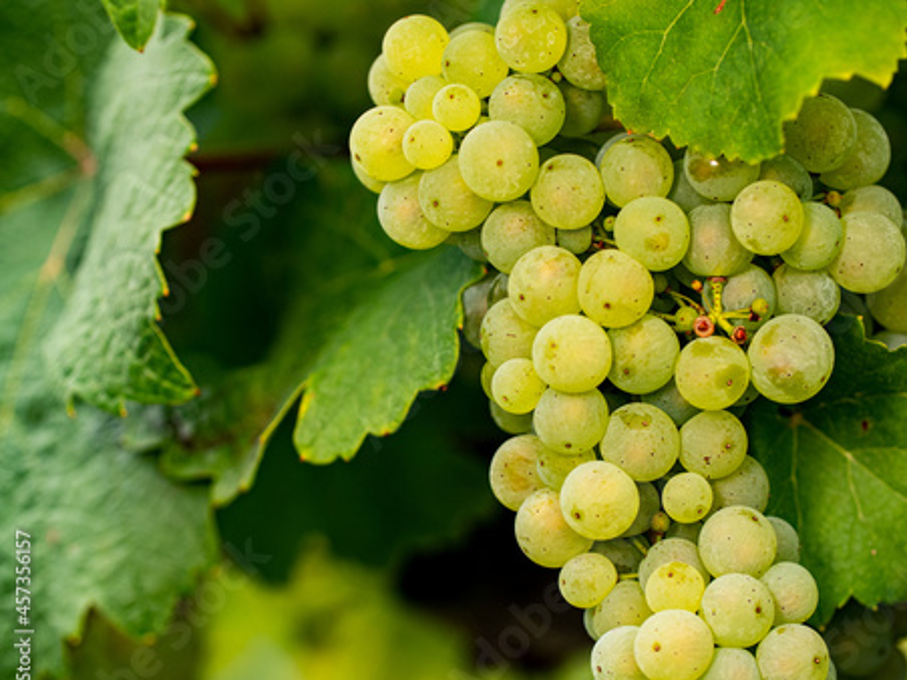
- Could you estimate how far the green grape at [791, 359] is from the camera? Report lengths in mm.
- 243mm
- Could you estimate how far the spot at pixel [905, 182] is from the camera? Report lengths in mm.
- 334mm
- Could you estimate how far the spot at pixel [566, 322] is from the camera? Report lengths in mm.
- 249mm
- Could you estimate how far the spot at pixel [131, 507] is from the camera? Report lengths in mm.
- 352mm
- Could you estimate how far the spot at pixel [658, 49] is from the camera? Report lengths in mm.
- 257mm
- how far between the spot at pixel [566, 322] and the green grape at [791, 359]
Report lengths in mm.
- 37mm
